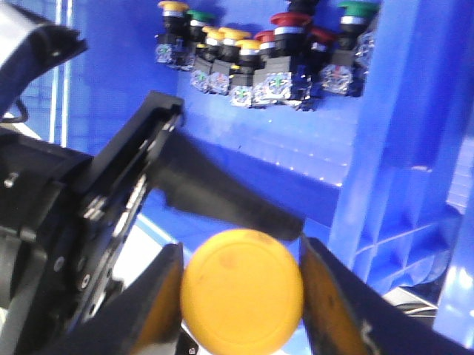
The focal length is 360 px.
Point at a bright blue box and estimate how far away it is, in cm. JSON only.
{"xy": [385, 185], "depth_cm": 17.0}
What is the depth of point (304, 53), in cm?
33.8
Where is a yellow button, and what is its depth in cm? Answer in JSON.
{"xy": [242, 289], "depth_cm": 9.5}
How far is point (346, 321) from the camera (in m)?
0.072
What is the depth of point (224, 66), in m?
0.447
